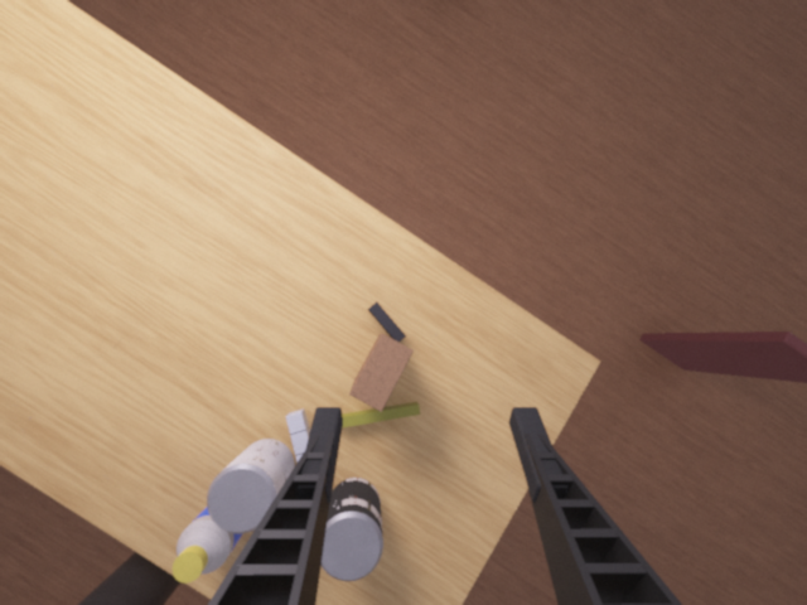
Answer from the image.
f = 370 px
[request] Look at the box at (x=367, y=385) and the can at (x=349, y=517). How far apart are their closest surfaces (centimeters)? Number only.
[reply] 11.9
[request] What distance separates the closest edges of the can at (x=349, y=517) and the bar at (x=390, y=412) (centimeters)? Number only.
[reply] 7.4
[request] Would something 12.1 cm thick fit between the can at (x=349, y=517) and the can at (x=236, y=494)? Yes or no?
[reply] No
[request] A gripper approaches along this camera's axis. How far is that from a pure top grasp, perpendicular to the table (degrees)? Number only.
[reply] 7
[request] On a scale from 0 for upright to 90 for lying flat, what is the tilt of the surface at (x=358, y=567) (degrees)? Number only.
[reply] 89
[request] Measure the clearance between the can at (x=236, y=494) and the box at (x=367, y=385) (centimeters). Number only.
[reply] 12.8
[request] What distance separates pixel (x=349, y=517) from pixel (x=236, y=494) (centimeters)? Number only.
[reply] 12.7
